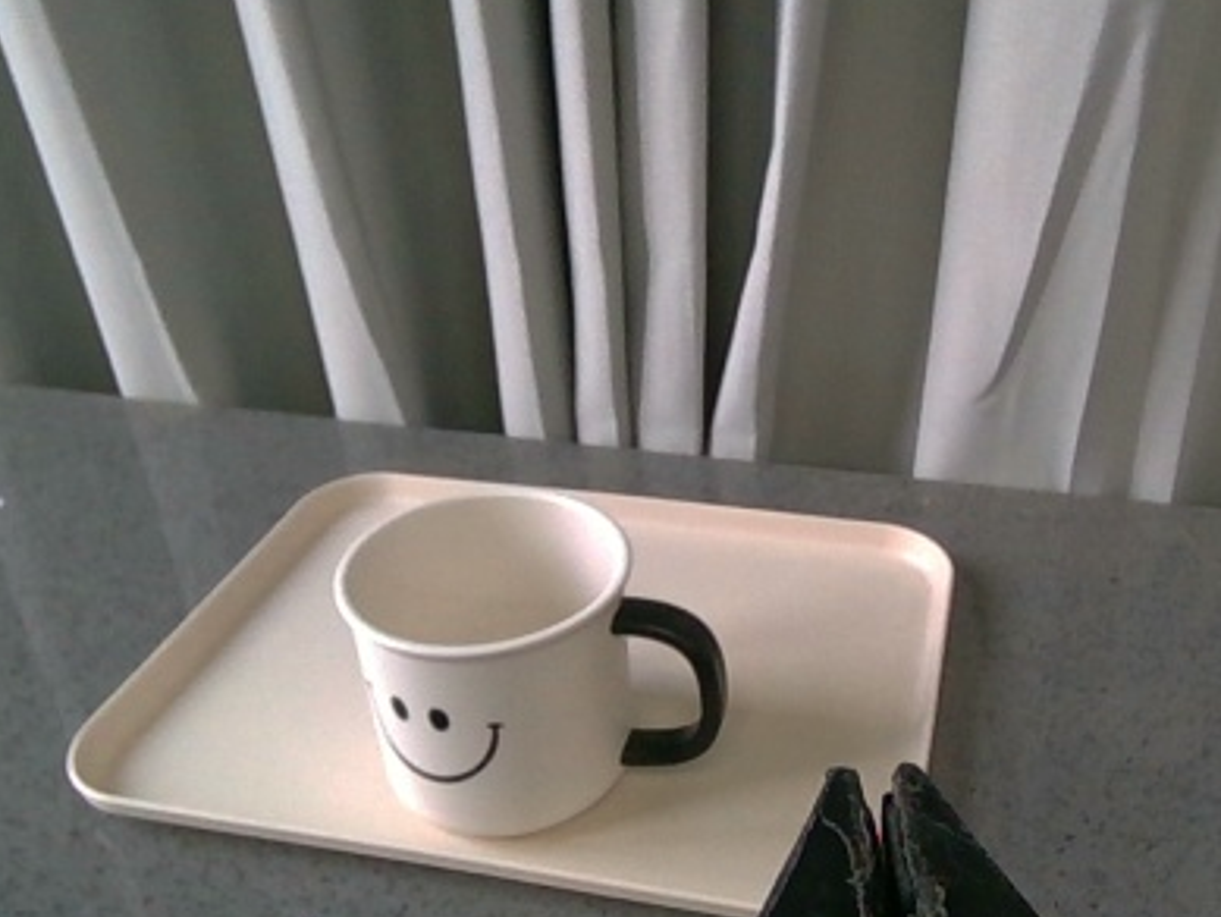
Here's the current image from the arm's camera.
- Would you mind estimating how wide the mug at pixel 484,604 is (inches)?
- Probably around 4 in.
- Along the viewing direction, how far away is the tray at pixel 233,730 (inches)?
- Its depth is about 19 in.
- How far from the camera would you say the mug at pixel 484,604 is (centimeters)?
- 46 cm, roughly.
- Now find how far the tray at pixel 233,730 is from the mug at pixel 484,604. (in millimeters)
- Straight line: 108 mm.
